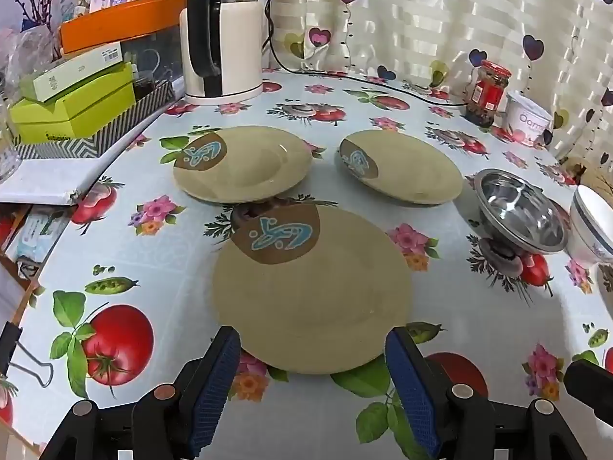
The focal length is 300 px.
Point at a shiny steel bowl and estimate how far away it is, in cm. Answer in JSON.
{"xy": [515, 208], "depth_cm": 29.3}
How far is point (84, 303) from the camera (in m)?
0.199
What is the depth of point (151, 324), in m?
0.196
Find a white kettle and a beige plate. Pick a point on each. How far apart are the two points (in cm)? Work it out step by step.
White kettle: at (222, 16), depth ~ 31.9 cm
Beige plate: at (313, 287), depth ~ 22.3 cm
Difference in the image plane ~ 40.1 cm
Depth difference = 31.9 - 22.3 = 9.6 cm
Distance = sqrt(difference in the image plane**2 + depth difference**2) = sqrt(40.1**2 + 9.6**2) = 41.2 cm
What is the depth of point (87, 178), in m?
0.311
